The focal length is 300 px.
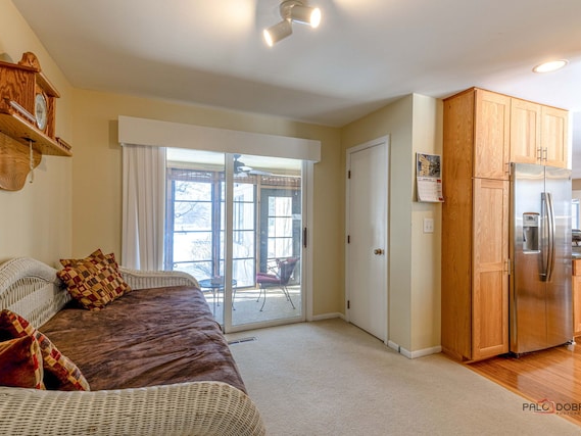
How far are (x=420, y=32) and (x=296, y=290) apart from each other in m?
2.80

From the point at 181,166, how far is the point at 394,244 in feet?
7.41

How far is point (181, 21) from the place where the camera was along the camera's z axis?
1749 mm

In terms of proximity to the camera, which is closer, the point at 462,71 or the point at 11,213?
the point at 11,213

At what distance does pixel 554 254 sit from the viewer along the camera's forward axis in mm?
2769

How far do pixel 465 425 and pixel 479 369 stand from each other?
2.80 ft

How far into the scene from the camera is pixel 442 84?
2.48m

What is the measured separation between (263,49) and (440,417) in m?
2.65

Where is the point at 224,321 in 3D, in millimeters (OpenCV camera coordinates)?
(-714, 1110, 3237)

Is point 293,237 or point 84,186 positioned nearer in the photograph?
point 84,186

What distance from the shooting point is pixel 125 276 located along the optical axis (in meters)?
2.54

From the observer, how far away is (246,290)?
338cm

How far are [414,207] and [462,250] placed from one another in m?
0.55

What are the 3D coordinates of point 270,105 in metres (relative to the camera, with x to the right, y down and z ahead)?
(-0.21, -1.14, 3.04)

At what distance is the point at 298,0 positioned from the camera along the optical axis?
153 cm

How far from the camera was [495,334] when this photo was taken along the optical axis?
8.64ft

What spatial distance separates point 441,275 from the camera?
9.22ft

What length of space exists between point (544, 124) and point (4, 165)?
13.6 feet

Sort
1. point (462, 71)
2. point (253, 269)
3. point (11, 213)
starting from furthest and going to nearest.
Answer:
point (253, 269) > point (462, 71) > point (11, 213)

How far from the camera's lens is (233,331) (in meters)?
3.25

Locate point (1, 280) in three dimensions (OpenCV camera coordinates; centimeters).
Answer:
(-133, 29, 139)

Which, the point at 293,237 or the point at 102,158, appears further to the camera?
the point at 293,237

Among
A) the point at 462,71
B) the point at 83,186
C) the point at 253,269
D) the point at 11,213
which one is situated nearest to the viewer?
the point at 11,213
